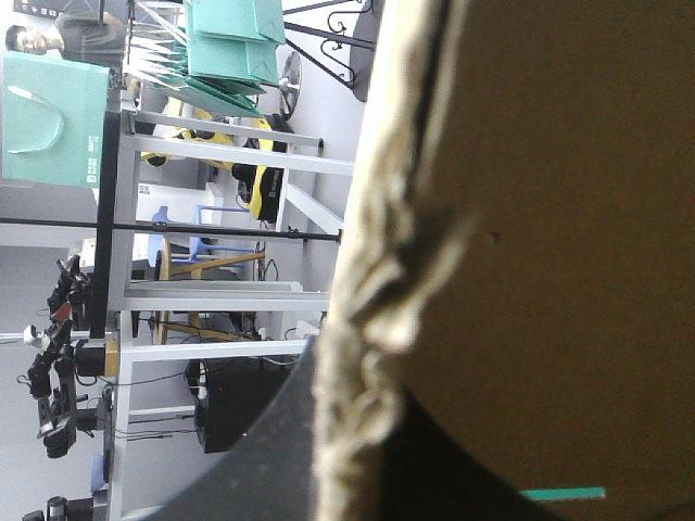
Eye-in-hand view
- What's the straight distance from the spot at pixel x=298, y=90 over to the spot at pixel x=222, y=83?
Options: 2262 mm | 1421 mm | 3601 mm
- 1421 mm
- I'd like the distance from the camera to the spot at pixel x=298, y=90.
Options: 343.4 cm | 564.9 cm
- 343.4 cm
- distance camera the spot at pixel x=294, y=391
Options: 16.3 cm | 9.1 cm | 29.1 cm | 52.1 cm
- 9.1 cm
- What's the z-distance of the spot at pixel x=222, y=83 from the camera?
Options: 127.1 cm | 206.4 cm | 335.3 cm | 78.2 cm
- 206.4 cm
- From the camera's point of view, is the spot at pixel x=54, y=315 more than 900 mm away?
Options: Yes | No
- Yes
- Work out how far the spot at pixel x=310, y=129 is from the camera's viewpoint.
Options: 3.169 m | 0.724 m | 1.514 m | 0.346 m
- 3.169 m
